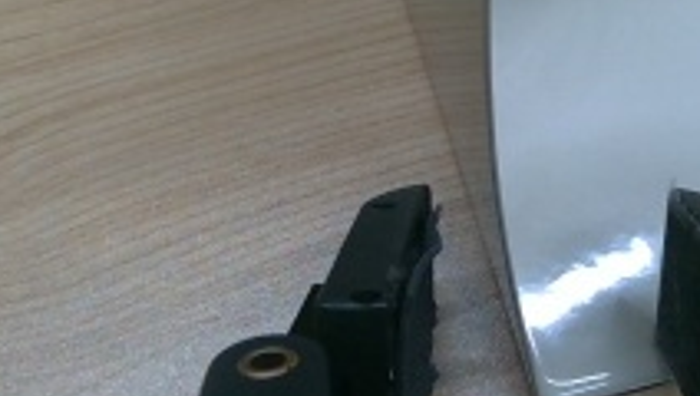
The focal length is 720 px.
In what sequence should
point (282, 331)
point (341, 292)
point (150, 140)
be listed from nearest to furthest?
point (341, 292) → point (282, 331) → point (150, 140)

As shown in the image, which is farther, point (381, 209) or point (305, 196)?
point (305, 196)

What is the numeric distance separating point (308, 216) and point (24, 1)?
7.9cm

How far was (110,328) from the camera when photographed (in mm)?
116

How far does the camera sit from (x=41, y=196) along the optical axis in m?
0.13

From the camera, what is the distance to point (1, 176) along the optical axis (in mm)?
133

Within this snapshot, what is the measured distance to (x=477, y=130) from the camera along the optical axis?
0.314ft

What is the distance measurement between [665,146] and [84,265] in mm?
100

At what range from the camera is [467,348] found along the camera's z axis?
0.351 ft

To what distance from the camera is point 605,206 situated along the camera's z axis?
11.8 cm

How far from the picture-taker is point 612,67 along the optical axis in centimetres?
13.4

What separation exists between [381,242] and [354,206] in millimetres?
41

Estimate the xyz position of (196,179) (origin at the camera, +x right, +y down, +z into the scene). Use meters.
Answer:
(-0.025, -0.003, 0.129)

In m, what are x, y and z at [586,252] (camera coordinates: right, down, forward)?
(0.039, 0.009, 0.113)

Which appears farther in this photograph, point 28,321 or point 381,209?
point 28,321

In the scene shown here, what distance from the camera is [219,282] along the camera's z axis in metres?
0.12

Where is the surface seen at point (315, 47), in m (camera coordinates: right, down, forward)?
(-0.006, -0.029, 0.143)

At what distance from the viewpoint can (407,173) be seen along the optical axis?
4.94 inches

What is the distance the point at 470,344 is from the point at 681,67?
7.1 cm

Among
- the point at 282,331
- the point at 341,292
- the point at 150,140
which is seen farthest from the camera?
the point at 150,140

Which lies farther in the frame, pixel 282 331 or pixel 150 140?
pixel 150 140

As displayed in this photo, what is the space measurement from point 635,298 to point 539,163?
0.097 feet

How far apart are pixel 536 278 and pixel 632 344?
1.8 centimetres
